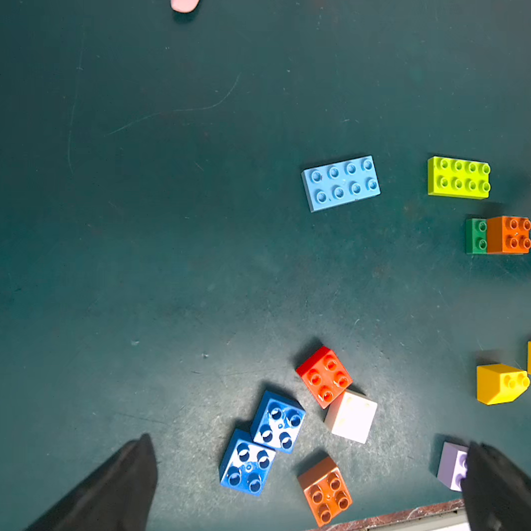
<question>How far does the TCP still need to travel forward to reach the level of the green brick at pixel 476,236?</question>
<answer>23.4 centimeters</answer>
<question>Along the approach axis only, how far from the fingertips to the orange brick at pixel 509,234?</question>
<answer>22.3 centimeters</answer>
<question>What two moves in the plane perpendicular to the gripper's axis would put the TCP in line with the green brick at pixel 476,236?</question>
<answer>15.6 centimeters to the right and 2.4 centimeters down</answer>
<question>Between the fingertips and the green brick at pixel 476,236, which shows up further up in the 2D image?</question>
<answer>the green brick at pixel 476,236</answer>
